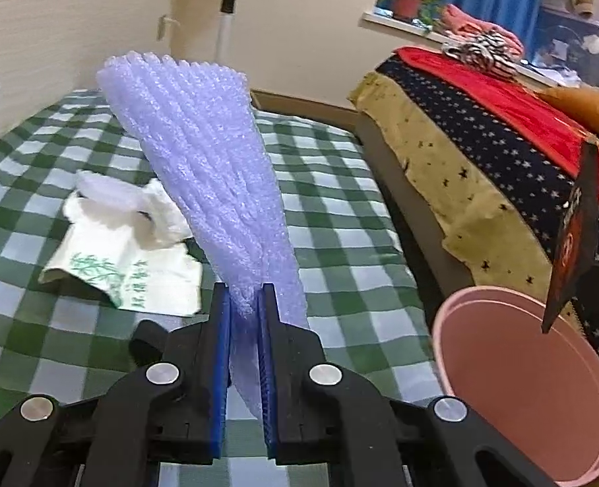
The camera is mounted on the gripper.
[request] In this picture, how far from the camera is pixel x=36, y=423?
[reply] Estimated at 5.8 cm.
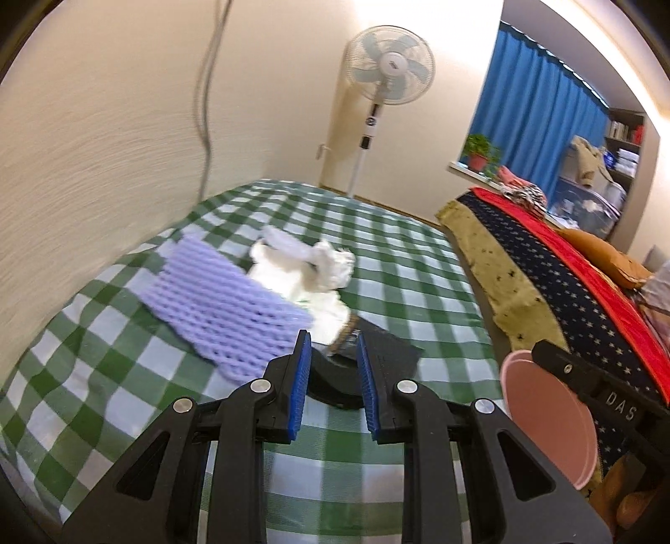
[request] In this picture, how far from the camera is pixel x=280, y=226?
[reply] Estimated at 40.3 cm.
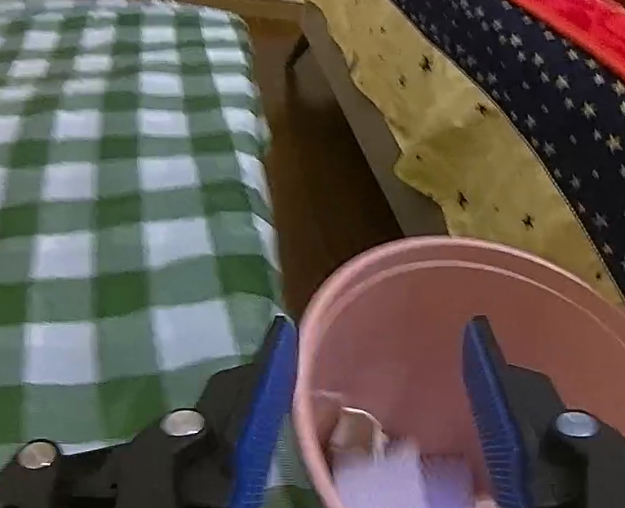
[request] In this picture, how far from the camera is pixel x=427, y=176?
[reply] Estimated at 52.9 cm.
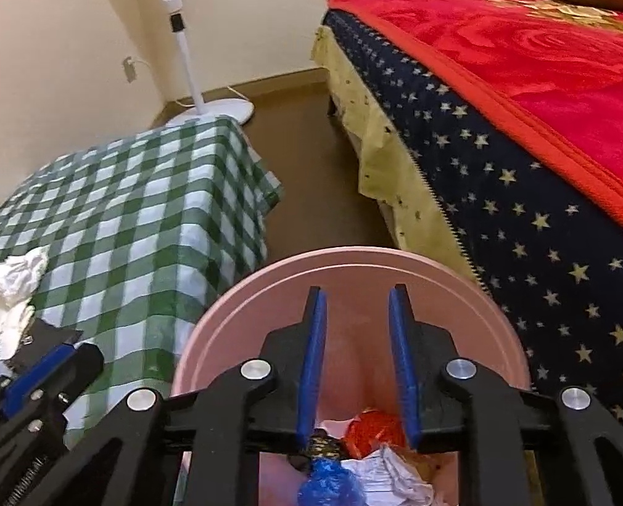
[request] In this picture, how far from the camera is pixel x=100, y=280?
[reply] Estimated at 34.5 cm.
